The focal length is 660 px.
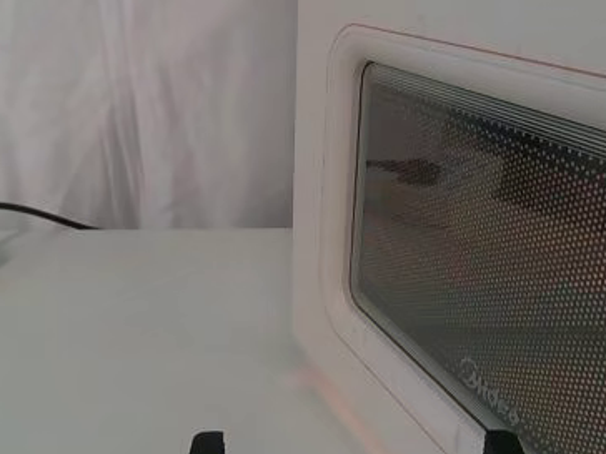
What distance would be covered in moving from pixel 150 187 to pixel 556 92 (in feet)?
1.785

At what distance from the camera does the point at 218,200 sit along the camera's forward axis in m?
0.697

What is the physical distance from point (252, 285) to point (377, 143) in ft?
0.800

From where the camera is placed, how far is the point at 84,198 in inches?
27.11

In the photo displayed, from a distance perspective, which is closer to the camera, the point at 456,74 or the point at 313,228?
the point at 456,74

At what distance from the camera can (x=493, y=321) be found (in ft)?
0.814

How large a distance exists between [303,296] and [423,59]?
0.599 ft

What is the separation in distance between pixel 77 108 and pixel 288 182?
223mm

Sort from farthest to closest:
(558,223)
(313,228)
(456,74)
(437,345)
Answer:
(313,228) > (437,345) > (456,74) > (558,223)

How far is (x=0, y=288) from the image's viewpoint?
521 mm

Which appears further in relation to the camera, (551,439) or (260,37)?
(260,37)

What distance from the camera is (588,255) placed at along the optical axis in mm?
201

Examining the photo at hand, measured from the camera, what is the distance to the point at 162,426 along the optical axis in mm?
367

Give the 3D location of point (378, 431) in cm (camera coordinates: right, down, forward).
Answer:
(3.9, 10.5, 33.8)

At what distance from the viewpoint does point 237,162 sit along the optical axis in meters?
0.683

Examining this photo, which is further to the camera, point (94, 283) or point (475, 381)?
point (94, 283)

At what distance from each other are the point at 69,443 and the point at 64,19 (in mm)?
427

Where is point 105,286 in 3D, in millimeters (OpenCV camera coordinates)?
(-155, 47, 524)

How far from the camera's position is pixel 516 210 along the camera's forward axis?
0.752 feet

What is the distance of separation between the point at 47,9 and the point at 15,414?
406mm

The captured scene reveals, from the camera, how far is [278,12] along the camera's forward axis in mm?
633

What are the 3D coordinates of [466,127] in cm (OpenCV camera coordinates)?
(6.1, -3.7, 24.7)

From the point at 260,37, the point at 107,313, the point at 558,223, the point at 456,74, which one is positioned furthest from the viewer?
the point at 260,37
